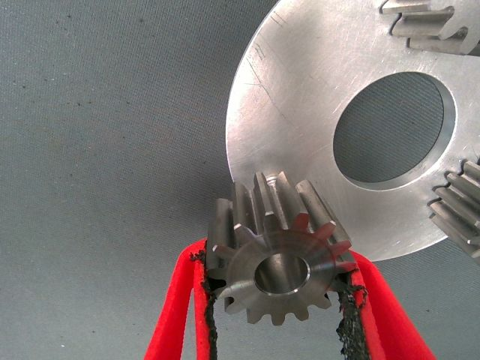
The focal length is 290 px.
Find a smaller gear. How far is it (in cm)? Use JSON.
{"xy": [277, 249], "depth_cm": 7.6}
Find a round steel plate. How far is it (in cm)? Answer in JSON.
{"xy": [316, 52], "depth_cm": 10.6}
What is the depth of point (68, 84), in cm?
11.2
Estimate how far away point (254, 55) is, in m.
0.105
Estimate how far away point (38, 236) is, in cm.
14.5
